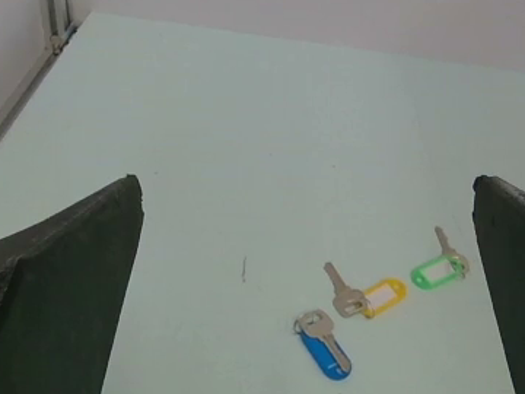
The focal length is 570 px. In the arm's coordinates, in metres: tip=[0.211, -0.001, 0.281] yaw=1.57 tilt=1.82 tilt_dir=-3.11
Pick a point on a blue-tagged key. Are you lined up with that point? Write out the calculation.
Blue-tagged key: at (327, 343)
Going straight down, the gripper lands: below the picture
Error right in the picture ≈ 0.052 m
Error up in the picture ≈ 0.131 m
Picture right, in the arm's axes = (cos(yaw), sin(yaw)) = (cos(1.57), sin(1.57)) = (0.001, 1.000)
Picture up, in the arm's axes = (-sin(yaw), cos(yaw)) = (-1.000, 0.001)
Move = error right × picture right + error up × picture up = 0.052 × (0.001, 1.000) + 0.131 × (-1.000, 0.001) = (-0.131, 0.052) m
Target = tip + move = (0.211, -0.001) + (-0.131, 0.052) = (0.080, 0.051) m
Distance to move = √((-0.131)² + 0.052²) = 0.141 m
Lined up (within 0.02 m)? 0.141 ≥ 0.02, so no
